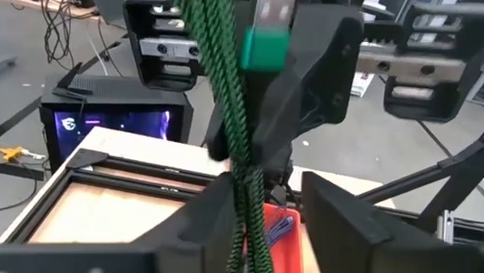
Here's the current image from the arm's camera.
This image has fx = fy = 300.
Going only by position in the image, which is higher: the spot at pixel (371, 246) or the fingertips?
The fingertips

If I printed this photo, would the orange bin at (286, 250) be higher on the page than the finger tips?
No

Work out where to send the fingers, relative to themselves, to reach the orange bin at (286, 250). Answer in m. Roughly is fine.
Right by 0.06 meters, down by 0.30 meters, forward by 0.31 meters

